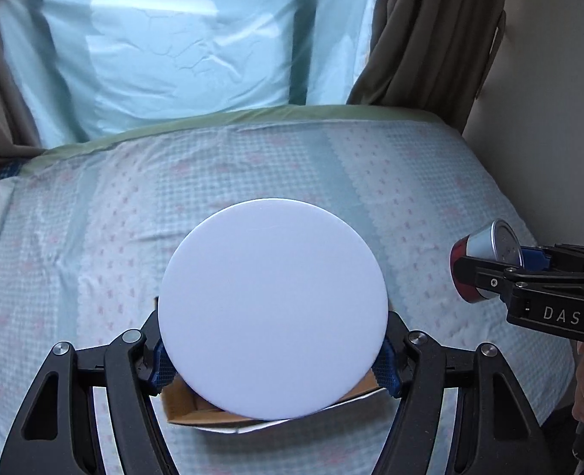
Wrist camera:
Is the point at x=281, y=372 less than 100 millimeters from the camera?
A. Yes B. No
A.
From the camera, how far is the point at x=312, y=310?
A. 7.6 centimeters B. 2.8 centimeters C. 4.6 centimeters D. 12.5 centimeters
A.
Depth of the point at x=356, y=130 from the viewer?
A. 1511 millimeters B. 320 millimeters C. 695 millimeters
C.
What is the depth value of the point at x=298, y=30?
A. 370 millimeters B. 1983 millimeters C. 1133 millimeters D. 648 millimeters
D.
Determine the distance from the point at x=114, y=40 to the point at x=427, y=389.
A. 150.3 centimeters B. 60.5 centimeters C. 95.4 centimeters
C.
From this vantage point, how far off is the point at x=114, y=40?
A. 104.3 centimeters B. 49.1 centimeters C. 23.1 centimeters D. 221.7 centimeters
B.
